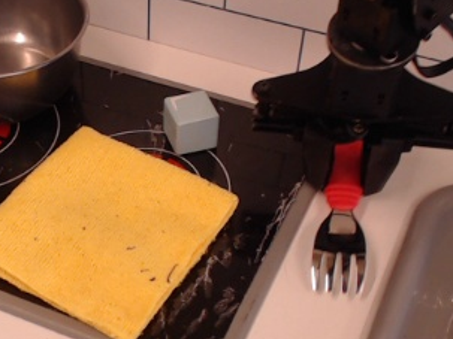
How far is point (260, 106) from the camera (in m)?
0.457
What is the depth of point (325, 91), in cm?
44.4
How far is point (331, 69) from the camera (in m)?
0.450
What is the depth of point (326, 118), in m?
0.457
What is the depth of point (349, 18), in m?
0.391
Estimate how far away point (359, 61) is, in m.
0.394
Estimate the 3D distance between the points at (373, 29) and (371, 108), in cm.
5.5
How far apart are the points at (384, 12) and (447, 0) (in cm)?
2.9
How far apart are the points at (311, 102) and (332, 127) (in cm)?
2.3
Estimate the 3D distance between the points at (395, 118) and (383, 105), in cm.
1.3
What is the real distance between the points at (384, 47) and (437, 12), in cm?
2.5
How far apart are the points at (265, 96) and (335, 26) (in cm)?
5.4
